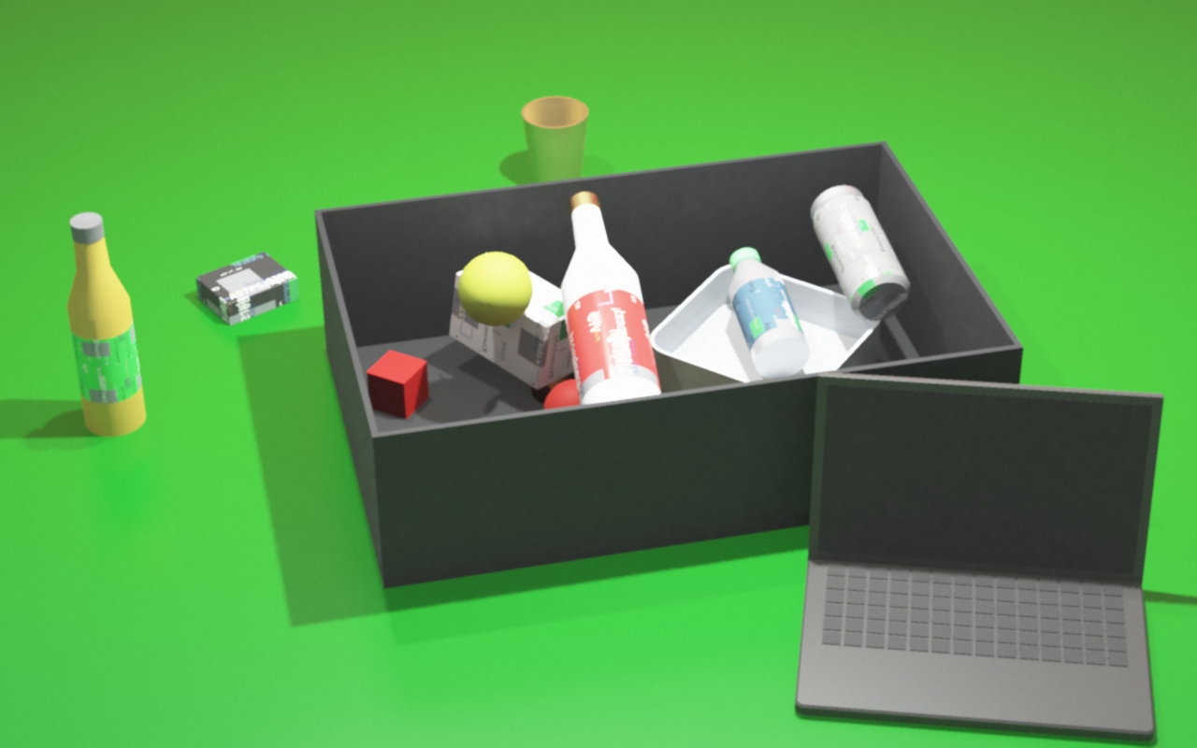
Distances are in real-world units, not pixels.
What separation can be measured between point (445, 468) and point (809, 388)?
1.101ft

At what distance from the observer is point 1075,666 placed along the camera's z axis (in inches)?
82.86

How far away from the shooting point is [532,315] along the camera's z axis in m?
2.397

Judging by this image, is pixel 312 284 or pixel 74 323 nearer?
pixel 74 323

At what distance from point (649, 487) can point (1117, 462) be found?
16.45 inches

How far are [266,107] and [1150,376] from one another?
113.7 cm

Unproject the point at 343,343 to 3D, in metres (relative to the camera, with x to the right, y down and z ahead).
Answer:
(-0.240, -0.029, 2.300)

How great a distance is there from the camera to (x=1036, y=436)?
215.3cm

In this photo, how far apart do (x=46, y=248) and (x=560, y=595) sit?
0.843m

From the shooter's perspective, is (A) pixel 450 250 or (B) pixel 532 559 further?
(A) pixel 450 250

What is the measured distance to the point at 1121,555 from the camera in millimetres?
2188

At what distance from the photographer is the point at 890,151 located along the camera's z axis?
8.311 feet

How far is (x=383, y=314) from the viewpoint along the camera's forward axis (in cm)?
252.5

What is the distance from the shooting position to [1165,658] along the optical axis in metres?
2.130

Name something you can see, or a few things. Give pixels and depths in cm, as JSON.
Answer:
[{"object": "bottle", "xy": [103, 336], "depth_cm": 235.2}, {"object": "jar", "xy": [859, 253], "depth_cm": 241.3}]

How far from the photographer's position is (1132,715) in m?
2.052

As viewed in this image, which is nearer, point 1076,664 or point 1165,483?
point 1076,664

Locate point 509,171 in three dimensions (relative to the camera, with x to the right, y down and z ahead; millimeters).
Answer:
(-104, -236, 2848)
